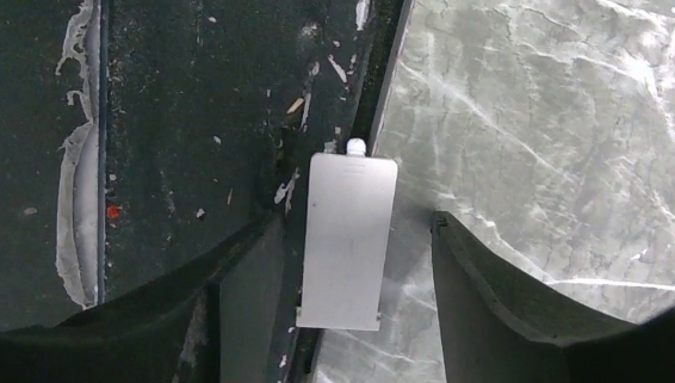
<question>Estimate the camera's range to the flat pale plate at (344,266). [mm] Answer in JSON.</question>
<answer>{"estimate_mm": 160}</answer>
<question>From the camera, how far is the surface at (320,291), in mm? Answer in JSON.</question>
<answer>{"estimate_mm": 164}</answer>
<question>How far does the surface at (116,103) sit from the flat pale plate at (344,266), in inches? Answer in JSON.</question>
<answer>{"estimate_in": 3.1}</answer>
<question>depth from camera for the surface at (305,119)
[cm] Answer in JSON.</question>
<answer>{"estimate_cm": 13.7}</answer>
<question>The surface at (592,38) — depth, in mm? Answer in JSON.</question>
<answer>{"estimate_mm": 124}</answer>
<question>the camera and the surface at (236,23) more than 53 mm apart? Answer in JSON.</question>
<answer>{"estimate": true}</answer>
